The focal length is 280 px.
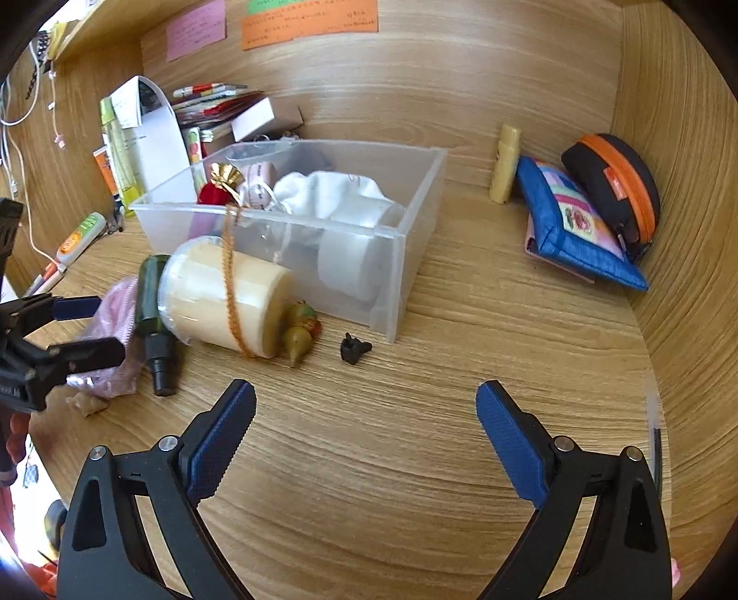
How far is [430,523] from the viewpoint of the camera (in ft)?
0.330

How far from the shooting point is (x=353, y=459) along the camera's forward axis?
125mm

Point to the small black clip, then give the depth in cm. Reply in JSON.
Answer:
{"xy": [354, 346], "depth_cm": 16.0}

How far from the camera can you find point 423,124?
1.022 feet

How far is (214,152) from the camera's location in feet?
1.007

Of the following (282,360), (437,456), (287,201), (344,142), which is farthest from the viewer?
(344,142)

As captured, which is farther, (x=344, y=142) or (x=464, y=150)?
(x=464, y=150)

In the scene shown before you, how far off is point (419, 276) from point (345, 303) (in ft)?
0.246

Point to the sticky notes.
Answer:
(309, 20)

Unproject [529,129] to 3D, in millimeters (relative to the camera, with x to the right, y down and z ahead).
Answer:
(211, -225, 266)

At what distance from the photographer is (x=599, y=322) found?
7.11 inches

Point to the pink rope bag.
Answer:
(113,333)

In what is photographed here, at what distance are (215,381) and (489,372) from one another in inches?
6.61

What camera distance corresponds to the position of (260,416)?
14.0 cm

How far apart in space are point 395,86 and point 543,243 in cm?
27.0

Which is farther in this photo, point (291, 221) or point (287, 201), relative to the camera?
point (287, 201)

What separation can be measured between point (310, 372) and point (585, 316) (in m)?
0.220

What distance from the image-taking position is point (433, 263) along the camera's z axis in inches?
9.05

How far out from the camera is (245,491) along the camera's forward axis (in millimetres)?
110

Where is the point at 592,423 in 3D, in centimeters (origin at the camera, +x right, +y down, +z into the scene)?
(14.4, 7.4, 12.4)
